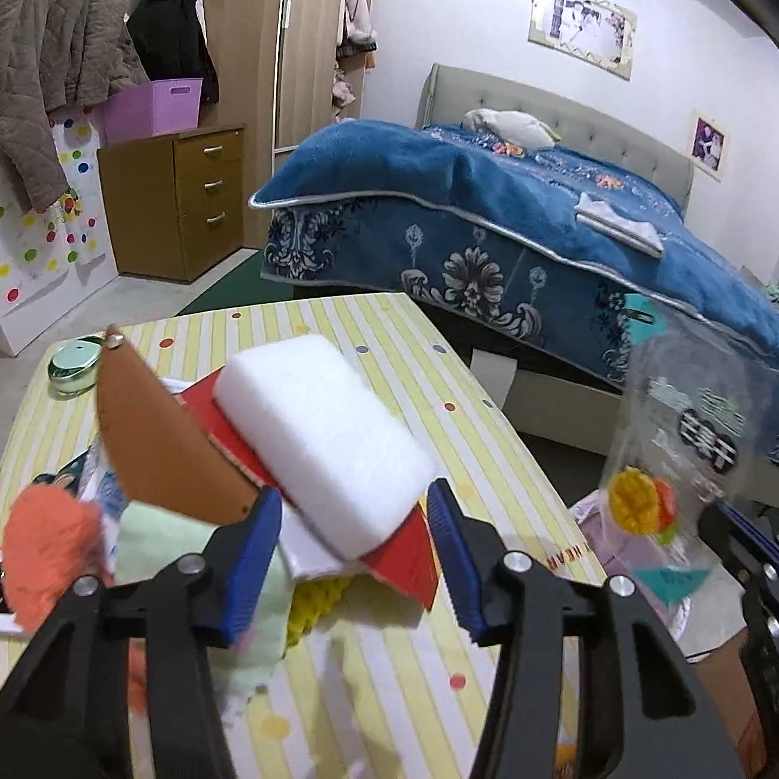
Okay, and how long is the white foam block seen at [352, 469]? (in mm)
Answer:
roughly 100 millimetres
how far apart the white foam block seen at [352, 469] and the green cloth seen at [156, 537]
(in mm)
Answer:
roughly 88 millimetres
